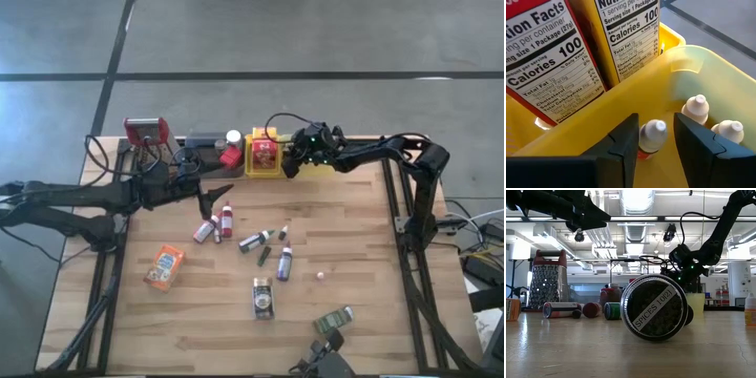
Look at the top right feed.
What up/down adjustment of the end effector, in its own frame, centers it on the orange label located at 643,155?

The orange label located at 643,155 is 2.5 cm down.

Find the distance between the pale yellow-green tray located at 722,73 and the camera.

Its depth is about 9.8 cm.

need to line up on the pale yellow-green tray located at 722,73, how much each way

3.6 cm right and 3.2 cm up should do it.

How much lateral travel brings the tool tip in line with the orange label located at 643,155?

For the orange label located at 643,155: 1.1 cm left.

